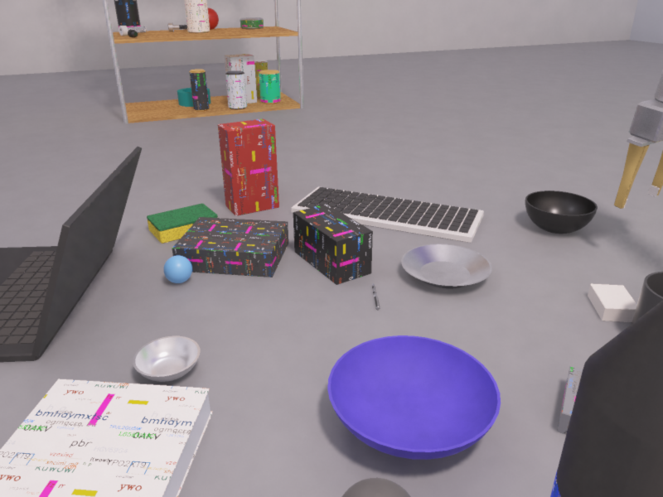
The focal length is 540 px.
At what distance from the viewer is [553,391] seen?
2.037 ft

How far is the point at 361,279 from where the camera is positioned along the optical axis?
2.796ft

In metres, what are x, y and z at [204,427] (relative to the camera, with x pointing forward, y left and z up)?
(0.572, 0.134, -0.188)

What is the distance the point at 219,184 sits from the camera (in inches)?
49.14

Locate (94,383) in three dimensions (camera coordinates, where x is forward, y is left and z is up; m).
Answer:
(0.588, 0.257, -0.146)

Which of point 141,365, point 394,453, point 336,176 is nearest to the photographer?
point 394,453

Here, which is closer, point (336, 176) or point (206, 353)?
point (206, 353)

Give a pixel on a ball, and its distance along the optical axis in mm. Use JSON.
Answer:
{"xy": [177, 269], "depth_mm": 820}

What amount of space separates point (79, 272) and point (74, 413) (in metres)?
0.24

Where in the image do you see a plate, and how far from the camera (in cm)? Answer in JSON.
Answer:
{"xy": [446, 265], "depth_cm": 88.4}

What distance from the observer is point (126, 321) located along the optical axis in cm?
75.1

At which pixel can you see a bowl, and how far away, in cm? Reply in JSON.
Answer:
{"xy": [166, 358], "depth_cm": 67.2}

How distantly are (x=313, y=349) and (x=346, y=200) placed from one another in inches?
18.77

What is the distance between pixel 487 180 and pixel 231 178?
597mm

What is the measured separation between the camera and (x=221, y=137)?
1045 millimetres

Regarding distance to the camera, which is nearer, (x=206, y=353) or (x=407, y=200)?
(x=206, y=353)

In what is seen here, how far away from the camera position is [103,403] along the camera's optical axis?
1.836 feet

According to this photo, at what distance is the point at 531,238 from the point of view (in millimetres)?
980

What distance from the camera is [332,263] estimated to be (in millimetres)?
829

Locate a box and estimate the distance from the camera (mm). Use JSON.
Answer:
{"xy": [249, 166], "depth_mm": 1051}

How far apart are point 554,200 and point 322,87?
148.5 cm
